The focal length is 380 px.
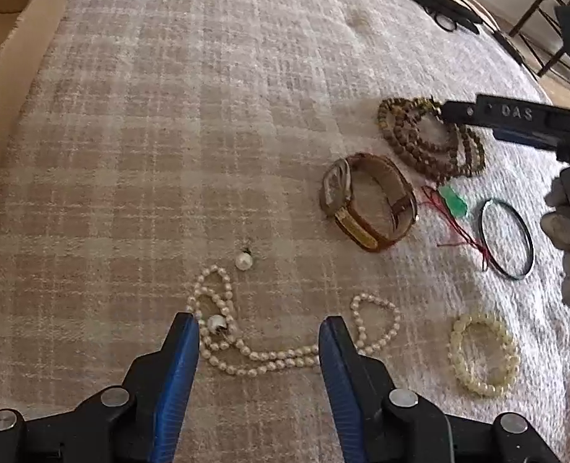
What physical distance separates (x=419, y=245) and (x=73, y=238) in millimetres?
199

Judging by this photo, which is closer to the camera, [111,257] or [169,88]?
[111,257]

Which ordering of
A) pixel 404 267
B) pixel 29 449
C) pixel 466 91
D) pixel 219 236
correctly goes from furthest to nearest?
pixel 466 91, pixel 404 267, pixel 219 236, pixel 29 449

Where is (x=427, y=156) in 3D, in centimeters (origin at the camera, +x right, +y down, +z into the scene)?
(10.2, -5.3, 25.5)

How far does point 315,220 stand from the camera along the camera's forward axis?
215 millimetres

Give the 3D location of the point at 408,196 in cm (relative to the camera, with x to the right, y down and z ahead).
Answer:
(7.5, -2.1, 22.5)

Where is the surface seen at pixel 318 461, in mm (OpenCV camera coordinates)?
(18, 108, 157)

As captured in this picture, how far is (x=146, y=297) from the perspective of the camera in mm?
165

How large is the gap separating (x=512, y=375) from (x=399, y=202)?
5.62 inches

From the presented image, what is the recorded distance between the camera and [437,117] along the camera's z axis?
30.3cm

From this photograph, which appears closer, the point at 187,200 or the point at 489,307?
the point at 187,200

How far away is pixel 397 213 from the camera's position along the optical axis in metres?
0.233

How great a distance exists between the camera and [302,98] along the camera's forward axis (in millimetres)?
258

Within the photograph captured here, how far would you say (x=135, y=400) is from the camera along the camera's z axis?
0.241 feet

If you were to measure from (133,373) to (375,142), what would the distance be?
226mm

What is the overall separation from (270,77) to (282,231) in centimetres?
12.3

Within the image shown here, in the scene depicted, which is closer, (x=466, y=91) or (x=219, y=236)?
(x=219, y=236)

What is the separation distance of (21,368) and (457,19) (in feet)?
1.983

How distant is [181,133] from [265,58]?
10.3 centimetres

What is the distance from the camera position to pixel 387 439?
66 millimetres

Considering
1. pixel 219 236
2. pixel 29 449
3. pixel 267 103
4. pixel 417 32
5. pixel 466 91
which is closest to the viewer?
pixel 29 449

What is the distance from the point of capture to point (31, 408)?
0.410 ft

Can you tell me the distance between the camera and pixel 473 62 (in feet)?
1.323
